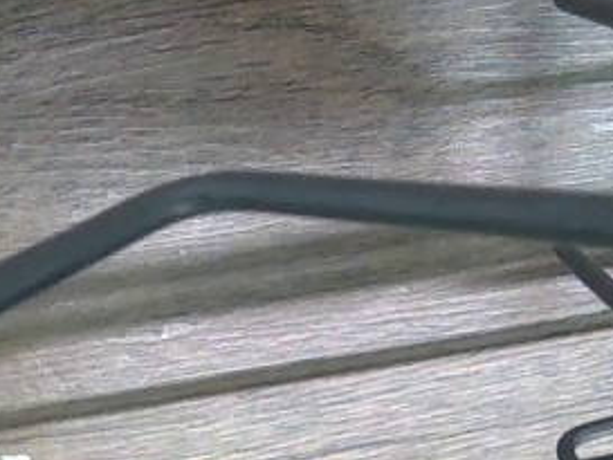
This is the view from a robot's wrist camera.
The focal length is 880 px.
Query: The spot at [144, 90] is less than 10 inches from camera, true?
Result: yes
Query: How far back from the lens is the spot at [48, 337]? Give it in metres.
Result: around 0.133 metres
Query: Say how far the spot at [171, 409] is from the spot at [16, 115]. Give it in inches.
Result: around 2.1 inches
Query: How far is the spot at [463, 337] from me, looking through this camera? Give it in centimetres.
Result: around 14.3 centimetres
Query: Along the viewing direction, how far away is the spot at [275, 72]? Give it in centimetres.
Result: around 12.1 centimetres
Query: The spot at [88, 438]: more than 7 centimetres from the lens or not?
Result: yes
